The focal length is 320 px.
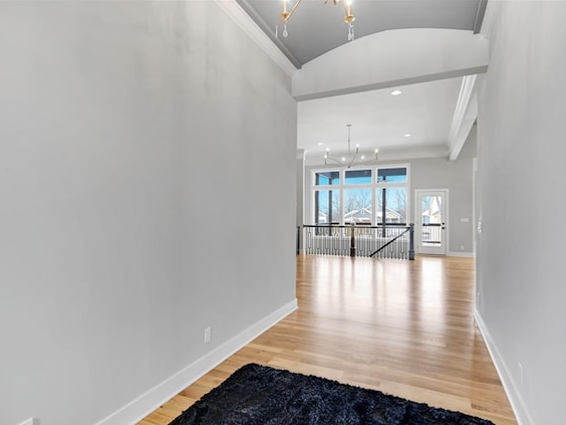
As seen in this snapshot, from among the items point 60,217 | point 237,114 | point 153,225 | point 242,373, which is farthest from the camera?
point 237,114

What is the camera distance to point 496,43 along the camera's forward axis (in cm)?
264

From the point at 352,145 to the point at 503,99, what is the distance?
6852 millimetres

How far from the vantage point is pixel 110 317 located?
170 centimetres

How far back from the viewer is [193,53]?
7.57ft

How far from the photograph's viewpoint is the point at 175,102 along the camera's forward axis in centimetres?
215

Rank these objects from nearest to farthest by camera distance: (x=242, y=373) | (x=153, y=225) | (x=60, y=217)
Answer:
(x=60, y=217), (x=153, y=225), (x=242, y=373)

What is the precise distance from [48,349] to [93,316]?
0.22m

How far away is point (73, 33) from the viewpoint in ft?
4.97

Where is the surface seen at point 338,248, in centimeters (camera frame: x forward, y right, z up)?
(1081, 192, -124)

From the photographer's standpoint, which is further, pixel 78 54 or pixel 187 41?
pixel 187 41

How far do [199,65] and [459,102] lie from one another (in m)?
4.84

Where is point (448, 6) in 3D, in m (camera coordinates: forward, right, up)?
(2.78, 1.47, 1.84)

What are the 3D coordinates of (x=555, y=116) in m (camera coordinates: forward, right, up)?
(1.35, 1.20, 0.42)

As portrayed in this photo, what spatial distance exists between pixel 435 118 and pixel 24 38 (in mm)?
6797

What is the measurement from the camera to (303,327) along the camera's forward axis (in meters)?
3.40

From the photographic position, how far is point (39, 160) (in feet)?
4.54

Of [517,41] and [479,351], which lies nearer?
[517,41]

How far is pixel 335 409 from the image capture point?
1933 mm

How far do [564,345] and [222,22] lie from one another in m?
2.99

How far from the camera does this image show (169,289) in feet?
6.86

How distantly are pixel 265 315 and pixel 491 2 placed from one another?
3483mm

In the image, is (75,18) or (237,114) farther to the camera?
(237,114)
